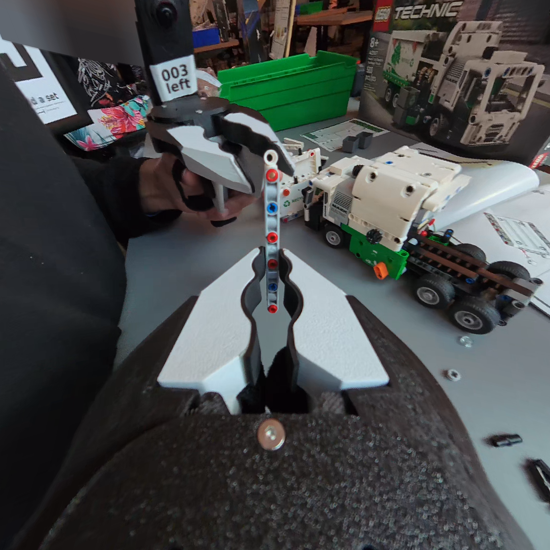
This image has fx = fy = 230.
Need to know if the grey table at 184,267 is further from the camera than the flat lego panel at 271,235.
yes
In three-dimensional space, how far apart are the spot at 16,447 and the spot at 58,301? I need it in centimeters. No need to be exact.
9 cm
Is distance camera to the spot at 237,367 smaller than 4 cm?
no
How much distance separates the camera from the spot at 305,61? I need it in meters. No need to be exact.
0.61 m
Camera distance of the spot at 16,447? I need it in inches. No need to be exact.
5 in
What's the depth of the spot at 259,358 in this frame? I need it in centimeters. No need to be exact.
19 cm
